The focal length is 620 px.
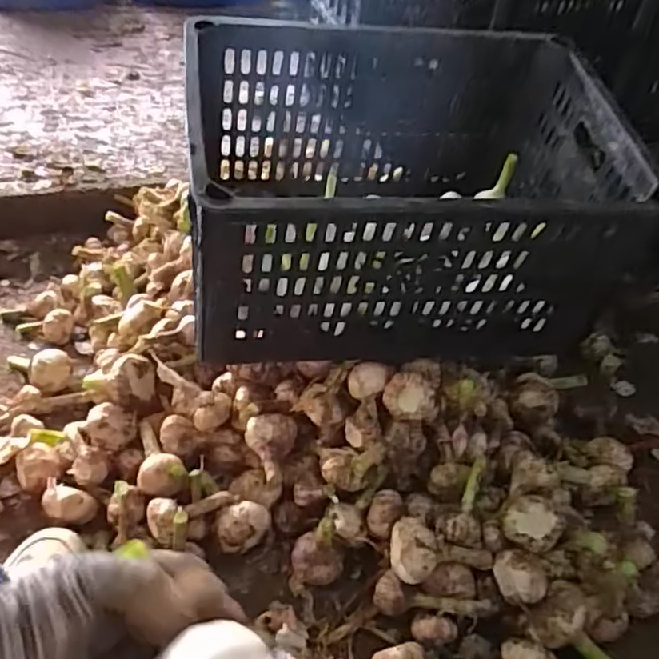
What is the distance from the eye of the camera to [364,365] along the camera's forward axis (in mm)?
696

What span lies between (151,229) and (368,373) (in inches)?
22.39

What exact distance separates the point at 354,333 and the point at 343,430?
0.117 m

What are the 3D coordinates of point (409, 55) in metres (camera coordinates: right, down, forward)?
(0.084, -0.295, 0.717)

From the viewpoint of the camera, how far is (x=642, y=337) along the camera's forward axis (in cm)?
110.5

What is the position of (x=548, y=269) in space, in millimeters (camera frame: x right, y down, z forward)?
(211, -56, 636)

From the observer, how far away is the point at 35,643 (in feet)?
0.752

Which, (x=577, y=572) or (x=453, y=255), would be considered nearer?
(x=453, y=255)

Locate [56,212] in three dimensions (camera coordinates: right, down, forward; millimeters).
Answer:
(-519, -220, 1151)

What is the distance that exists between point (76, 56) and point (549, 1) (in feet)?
3.726

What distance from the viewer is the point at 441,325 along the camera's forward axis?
692mm

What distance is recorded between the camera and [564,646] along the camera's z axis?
621 millimetres

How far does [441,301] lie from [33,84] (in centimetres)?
129.3

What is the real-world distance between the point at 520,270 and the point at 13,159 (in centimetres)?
104.0

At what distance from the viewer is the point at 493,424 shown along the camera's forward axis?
78.0cm

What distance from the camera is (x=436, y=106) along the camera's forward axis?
0.763 meters

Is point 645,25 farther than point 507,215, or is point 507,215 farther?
point 645,25

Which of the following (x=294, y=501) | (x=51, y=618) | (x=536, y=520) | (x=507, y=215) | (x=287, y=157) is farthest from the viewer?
(x=287, y=157)

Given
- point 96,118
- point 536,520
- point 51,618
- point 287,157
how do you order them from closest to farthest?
point 51,618 < point 536,520 < point 287,157 < point 96,118

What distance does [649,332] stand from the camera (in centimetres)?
113.3

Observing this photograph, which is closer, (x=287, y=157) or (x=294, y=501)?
(x=294, y=501)

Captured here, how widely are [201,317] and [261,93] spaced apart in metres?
0.290

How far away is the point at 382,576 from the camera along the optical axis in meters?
0.647
